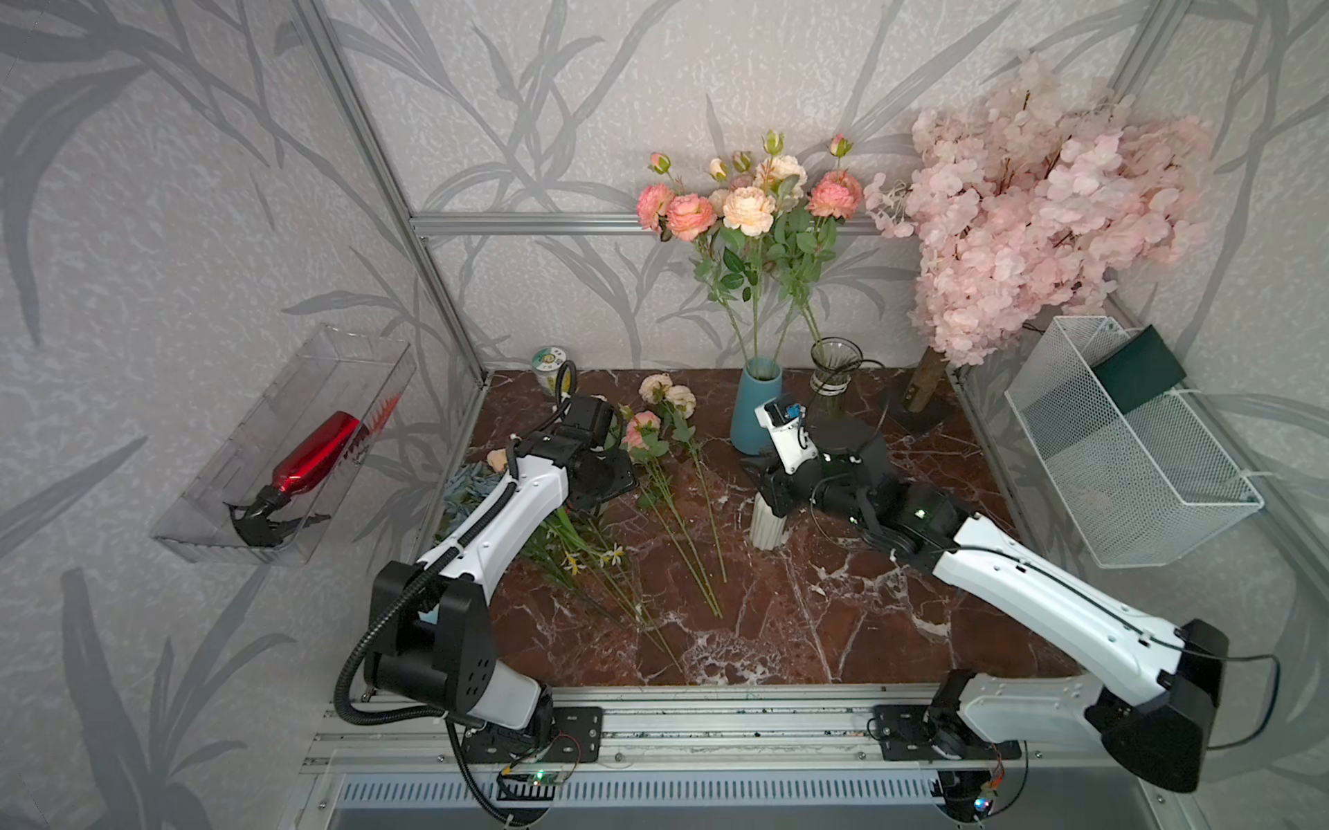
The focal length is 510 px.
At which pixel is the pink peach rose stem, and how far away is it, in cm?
(664, 207), 80.0 cm
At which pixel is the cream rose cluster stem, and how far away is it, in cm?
(756, 212), 71.6 cm
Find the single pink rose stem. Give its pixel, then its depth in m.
(835, 196), 0.788 m
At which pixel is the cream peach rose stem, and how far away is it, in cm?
(803, 259), 85.7 cm
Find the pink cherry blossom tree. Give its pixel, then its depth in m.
(1049, 184), 0.589 m
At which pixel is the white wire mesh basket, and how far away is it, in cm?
(1114, 432), 67.7 cm
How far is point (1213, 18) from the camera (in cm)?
67.0
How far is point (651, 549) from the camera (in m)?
0.94
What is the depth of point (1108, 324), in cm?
80.2
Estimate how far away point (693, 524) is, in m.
0.97
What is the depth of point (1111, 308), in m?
0.81
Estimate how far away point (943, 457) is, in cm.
108.6
